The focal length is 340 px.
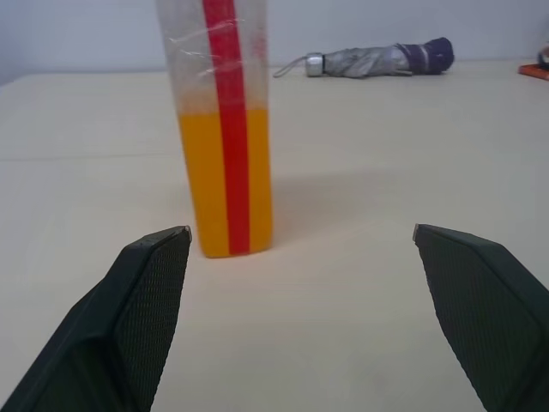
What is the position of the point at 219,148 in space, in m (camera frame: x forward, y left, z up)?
(0.156, 0.026, 0.027)

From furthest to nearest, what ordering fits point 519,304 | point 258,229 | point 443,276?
point 258,229 → point 443,276 → point 519,304

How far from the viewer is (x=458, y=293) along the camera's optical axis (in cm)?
8.0

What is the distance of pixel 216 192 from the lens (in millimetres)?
168

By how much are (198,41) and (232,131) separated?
0.04 m

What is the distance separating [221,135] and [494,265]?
118 millimetres

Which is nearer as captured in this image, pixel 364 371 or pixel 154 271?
pixel 154 271

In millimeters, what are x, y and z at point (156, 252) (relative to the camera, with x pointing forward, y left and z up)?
(76, 27, -10)

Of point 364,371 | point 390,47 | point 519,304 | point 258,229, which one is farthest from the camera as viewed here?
point 390,47

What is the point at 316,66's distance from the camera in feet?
1.66

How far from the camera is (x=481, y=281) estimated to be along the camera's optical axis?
71 mm

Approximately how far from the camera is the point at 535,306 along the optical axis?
0.06 m

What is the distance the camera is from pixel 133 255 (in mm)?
74

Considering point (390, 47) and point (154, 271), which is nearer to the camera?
point (154, 271)

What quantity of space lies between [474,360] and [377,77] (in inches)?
20.23

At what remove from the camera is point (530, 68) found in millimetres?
506

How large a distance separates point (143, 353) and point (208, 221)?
0.371 feet

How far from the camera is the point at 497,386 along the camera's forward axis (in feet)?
0.22

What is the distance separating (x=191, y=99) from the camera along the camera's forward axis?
14.6 centimetres

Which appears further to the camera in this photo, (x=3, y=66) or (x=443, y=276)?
(x=3, y=66)

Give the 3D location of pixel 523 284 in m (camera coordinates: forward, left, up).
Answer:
(0.064, -0.048, -0.015)

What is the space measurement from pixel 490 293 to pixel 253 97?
117mm

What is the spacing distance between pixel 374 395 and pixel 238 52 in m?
0.14
